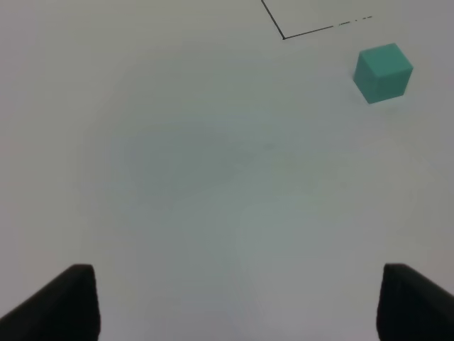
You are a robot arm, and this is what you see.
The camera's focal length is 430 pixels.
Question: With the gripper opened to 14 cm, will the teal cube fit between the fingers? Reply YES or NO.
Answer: YES

